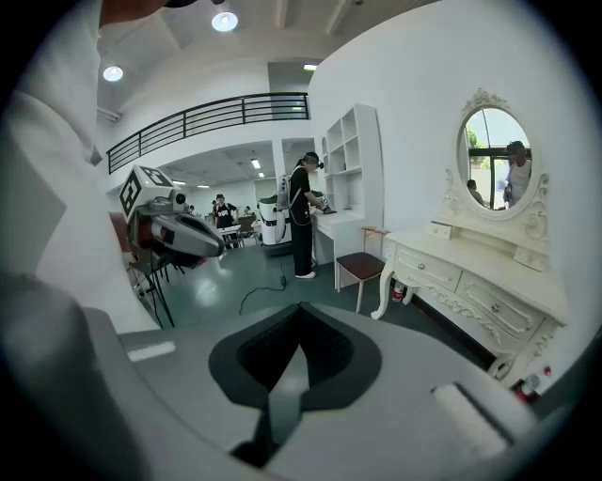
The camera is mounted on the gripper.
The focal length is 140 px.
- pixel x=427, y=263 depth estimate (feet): 2
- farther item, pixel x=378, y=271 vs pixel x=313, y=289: pixel x=313, y=289
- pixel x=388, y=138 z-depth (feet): 4
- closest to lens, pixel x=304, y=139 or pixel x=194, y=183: pixel x=304, y=139
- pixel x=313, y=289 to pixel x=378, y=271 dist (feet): 3
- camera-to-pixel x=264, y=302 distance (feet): 5
